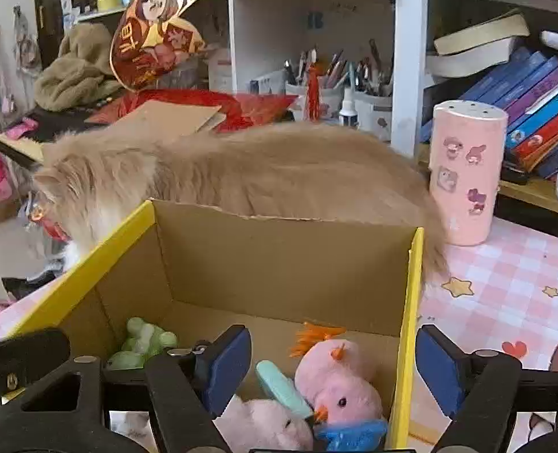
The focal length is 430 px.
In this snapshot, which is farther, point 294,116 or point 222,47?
point 222,47

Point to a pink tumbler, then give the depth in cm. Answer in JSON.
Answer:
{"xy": [467, 172], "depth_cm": 43.9}

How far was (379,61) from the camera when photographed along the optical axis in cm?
79.4

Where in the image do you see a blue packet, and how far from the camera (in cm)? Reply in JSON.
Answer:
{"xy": [349, 435], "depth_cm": 25.0}

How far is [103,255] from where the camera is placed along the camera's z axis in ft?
1.03

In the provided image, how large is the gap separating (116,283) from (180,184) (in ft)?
0.55

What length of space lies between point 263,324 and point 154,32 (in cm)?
69.5

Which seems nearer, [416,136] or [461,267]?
[461,267]

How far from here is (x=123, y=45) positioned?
0.85 metres

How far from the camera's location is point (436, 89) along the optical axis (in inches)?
23.29

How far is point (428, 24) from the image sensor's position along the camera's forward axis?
0.53 metres

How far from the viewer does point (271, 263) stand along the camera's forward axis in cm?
36.4

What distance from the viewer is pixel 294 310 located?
0.38 m

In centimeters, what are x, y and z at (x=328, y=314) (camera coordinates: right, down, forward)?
(4.3, 7.9, 37.3)

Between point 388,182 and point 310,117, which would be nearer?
point 388,182

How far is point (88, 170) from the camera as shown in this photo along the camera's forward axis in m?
0.45

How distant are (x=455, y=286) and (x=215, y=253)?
0.25 meters

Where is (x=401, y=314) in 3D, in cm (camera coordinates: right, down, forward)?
(10.3, 7.6, 34.9)

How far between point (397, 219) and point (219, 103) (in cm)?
48.6
